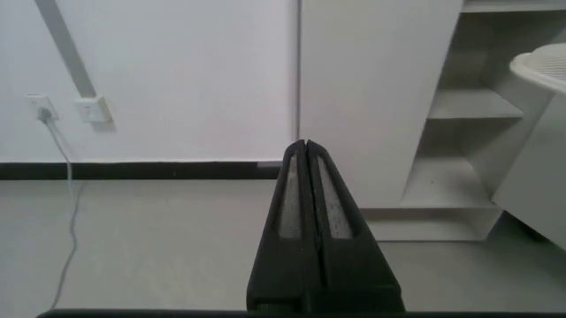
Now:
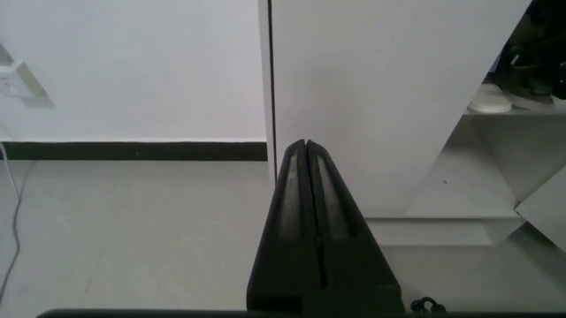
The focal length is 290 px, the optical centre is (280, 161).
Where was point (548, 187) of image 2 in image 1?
[508, 175]
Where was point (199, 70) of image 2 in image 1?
[235, 100]
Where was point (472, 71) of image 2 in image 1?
[429, 79]
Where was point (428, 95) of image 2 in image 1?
[403, 96]
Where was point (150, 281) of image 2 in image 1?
[189, 270]
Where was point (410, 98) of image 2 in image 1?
[392, 98]
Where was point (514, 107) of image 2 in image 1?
[469, 112]
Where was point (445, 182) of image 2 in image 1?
[431, 181]
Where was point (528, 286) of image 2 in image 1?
[513, 270]
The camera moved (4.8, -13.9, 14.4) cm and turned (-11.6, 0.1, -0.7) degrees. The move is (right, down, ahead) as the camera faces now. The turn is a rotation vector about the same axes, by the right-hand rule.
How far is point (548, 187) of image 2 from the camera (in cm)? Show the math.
In image 1: (508, 175)
Lens distortion: small
With the camera's turn undone = (508, 175) rotated by (11.6, -0.1, 0.7) degrees = (510, 119)
Shift in y = 119 - 187 = -68 px
Pixels from centre = 119 - 161 = -42 px
Depth = (focal length * move down - pixels from centre * move ahead) / shift = (290 * (-13.9) - (-42) * 14.4) / (-68) = (-4031 - (-604.8)) / (-68) = -3426.2 / (-68) = 50.4 cm
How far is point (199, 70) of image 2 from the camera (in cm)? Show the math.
In image 1: (235, 100)
Lens distortion: small
With the camera's turn undone = (235, 100) rotated by (11.6, -0.1, 0.7) degrees = (233, 34)
Shift in y = 34 - 70 = -36 px
Pixels from centre = 34 - 161 = -127 px
Depth = (focal length * move down - pixels from centre * move ahead) / shift = (290 * (-13.9) - (-127) * 14.4) / (-36) = (-4031 - (-1828.8)) / (-36) = -2202.2 / (-36) = 61.2 cm
